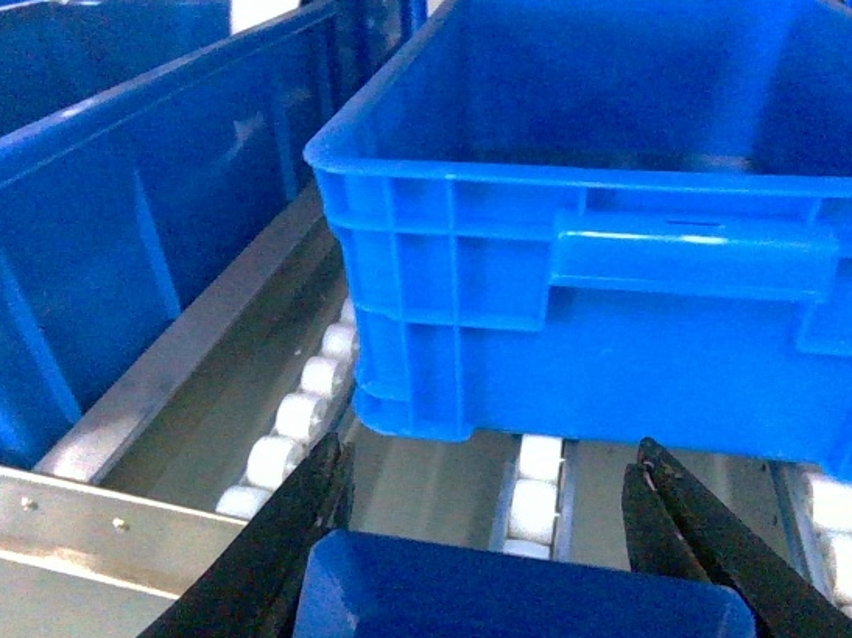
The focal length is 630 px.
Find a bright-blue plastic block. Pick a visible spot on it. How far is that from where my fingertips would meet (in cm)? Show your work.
Where the fingertips would meet: pixel (493, 439), depth ≈ 10.0 cm
Bright-blue plastic block: pixel (380, 595), depth ≈ 6.3 cm
Ahead = object depth - fingertip depth = 6.3 - 10.0 = -3.7 cm
Right of the fingertips ≈ -1.4 cm
Down from the fingertips ≈ 0.7 cm
Total distance = √(ahead² + right² + down²) = √((-3.7)² + (-1.4)² + 0.7²) = 4.0 cm
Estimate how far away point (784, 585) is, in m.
0.070
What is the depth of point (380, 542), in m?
0.069
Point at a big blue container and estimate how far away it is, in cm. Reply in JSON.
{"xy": [117, 143], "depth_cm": 35.6}
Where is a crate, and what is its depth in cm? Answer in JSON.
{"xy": [616, 231], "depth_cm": 23.8}
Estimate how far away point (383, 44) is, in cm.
83.3
